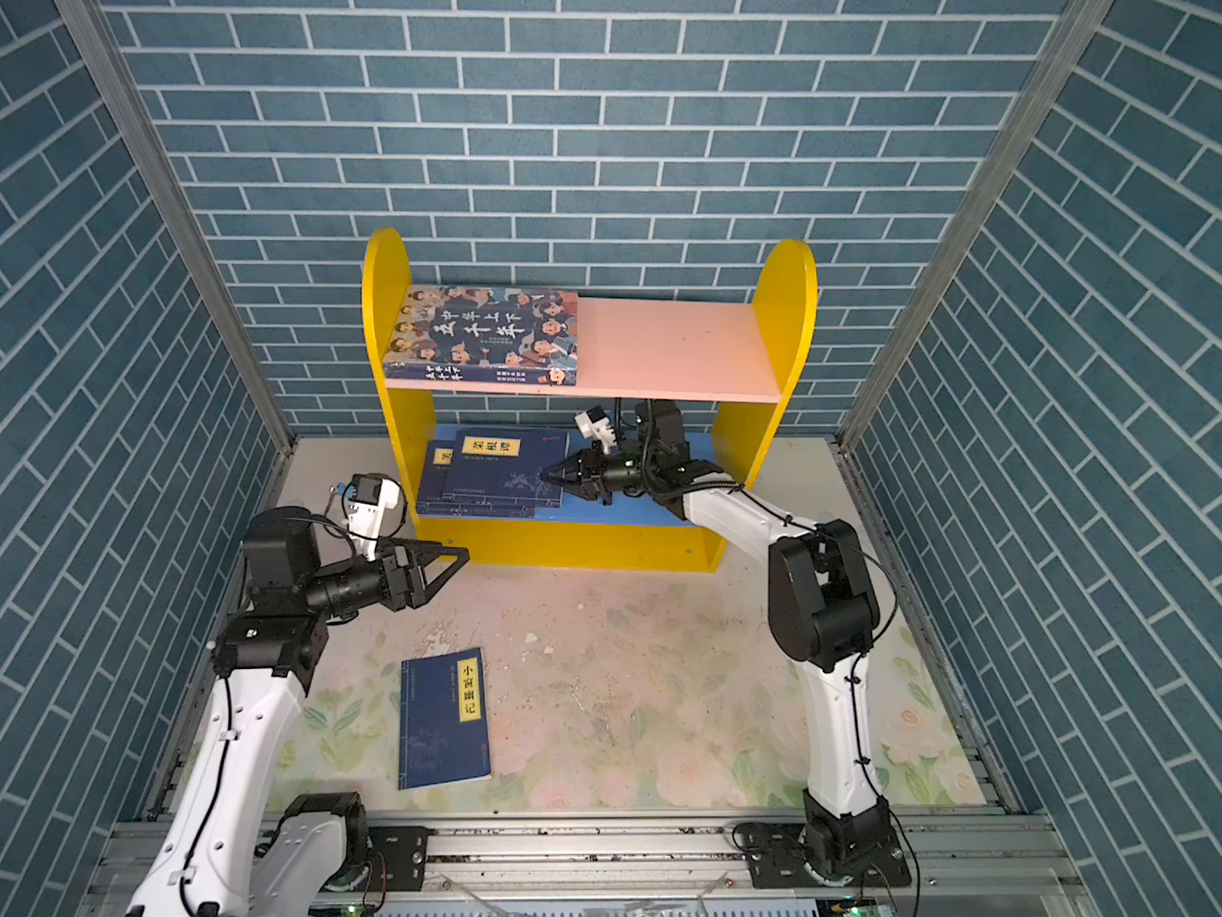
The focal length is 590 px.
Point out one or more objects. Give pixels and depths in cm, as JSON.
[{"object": "colourful illustrated thick book", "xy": [458, 334], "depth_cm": 75.9}, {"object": "aluminium base rail", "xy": [438, 878], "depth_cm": 73.7}]
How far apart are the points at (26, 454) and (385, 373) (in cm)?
39.5
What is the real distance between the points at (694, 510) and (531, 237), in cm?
52.0
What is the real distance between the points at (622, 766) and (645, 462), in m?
0.43
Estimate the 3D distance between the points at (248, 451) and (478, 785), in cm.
77.4
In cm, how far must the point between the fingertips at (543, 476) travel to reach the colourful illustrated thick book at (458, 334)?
26.7
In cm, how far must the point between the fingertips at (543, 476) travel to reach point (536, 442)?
6.1
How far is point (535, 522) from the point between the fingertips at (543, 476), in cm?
7.4
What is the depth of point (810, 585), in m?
0.59
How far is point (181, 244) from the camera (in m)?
0.93
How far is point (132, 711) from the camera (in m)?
0.81
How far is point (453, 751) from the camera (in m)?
0.83
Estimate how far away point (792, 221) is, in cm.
93.5
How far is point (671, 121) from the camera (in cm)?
82.2
